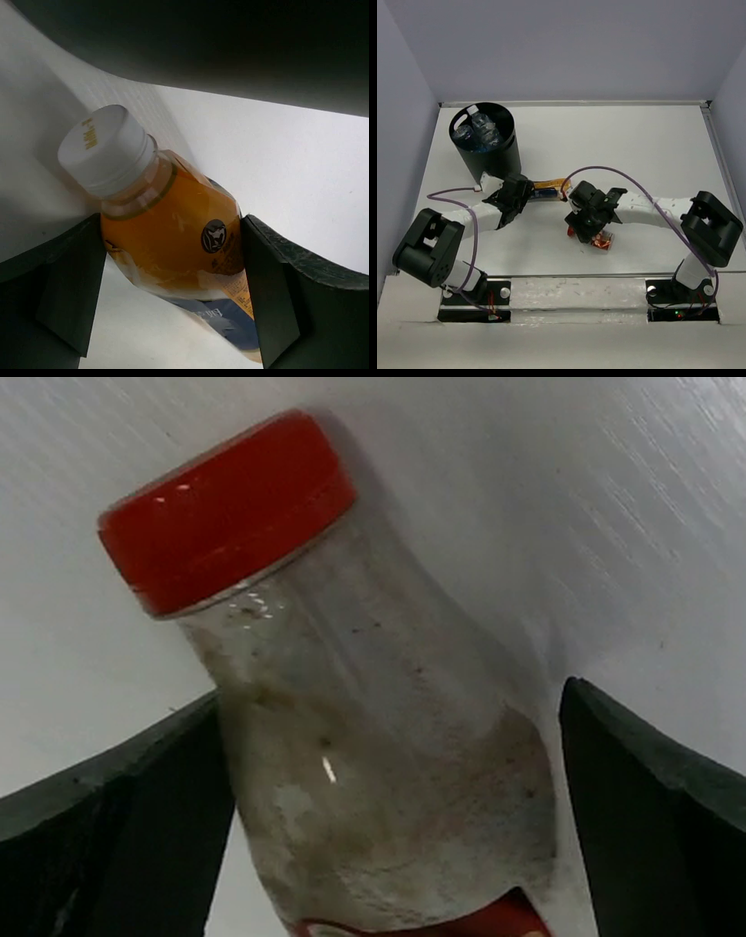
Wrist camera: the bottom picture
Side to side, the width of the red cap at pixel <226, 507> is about 19 millimetres.
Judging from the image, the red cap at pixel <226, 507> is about 38 millimetres long.
